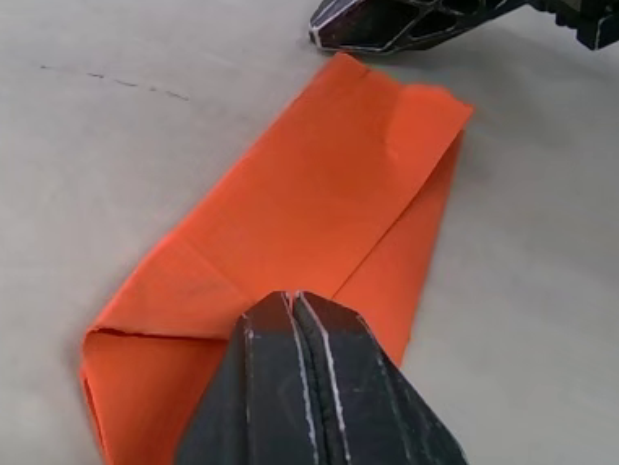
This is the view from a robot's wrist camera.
From the viewpoint of this photo, point (x=497, y=425) is 10.7cm away.
Measured from the camera, point (x=454, y=129) is 14.5cm away.
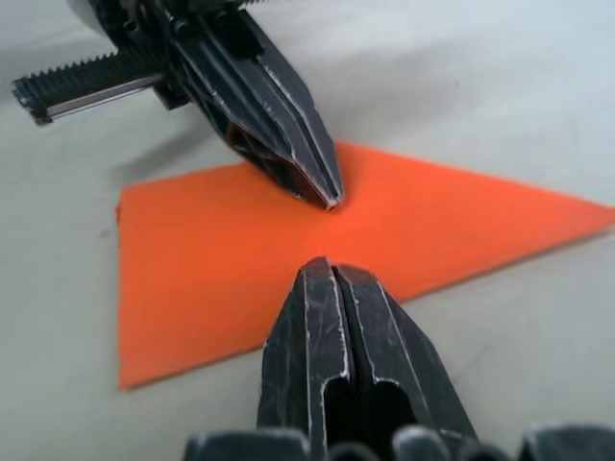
From the viewpoint of this photo, point (x=229, y=288) is 10.5cm away.
Measured from the camera, point (x=418, y=81) is 15.2cm away.
